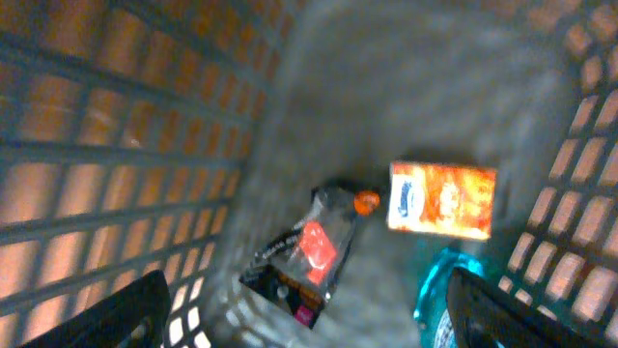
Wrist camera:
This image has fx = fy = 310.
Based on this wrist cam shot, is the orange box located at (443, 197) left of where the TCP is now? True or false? false
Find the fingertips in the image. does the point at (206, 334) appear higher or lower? lower
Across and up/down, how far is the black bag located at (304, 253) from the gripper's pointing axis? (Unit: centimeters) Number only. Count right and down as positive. (-0.4, 10.1)
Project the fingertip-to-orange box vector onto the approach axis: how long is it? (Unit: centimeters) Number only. 13.1
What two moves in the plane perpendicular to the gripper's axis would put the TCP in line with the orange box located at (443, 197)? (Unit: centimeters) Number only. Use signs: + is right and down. (10.0, 4.6)
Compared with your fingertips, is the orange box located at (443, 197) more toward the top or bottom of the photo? top
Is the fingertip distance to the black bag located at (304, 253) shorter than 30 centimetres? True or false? true
